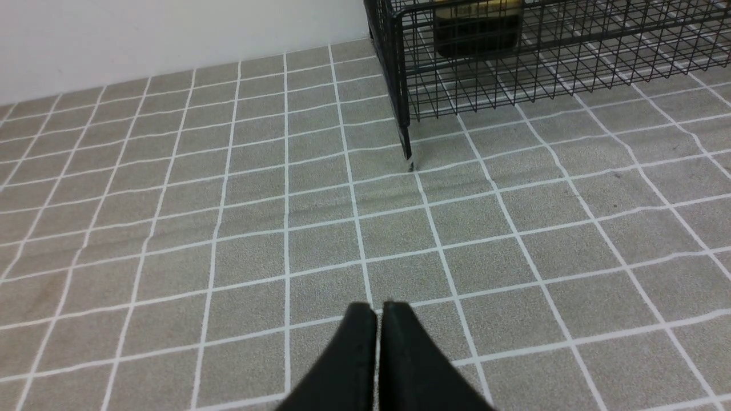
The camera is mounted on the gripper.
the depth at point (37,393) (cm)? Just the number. 27.4
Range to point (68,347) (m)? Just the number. 0.294
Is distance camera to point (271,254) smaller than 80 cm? Yes.
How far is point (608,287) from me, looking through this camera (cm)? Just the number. 27.6
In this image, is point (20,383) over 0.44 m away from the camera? No.
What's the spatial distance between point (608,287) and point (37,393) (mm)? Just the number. 308
